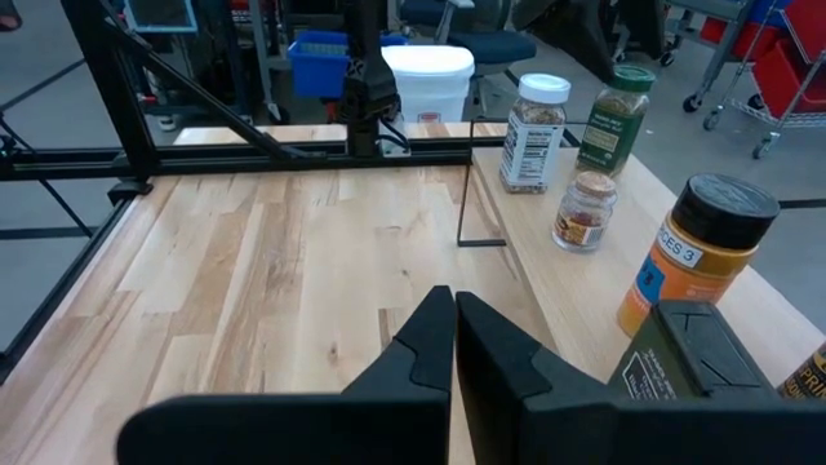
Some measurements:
(1) Suppose a sound pulse were emitted from the camera. Which would it hit later, the black lid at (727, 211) or the green-lidded jar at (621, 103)?
Solution: the green-lidded jar
(2) With the gripper at the image centre, which of its sides is more likely to bump the black lid, right or left?
Solution: right
(3) Which way should I slide the picture under the crop box to centre the green-lidded jar, right or left?
Solution: left
(4) If a lamp at the camera lit two equally pale objects, which would get more light, the green-lidded jar or the black lid?
Solution: the black lid
